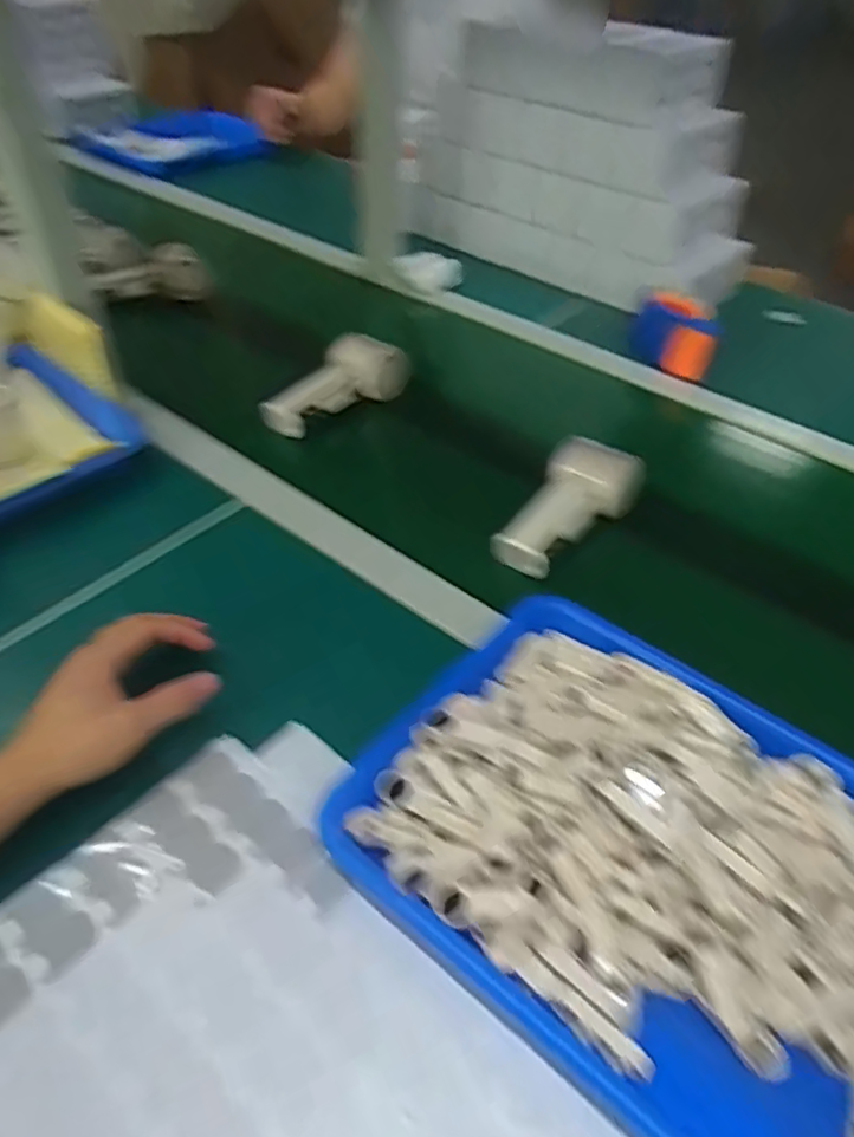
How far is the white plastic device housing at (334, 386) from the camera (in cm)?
78.0
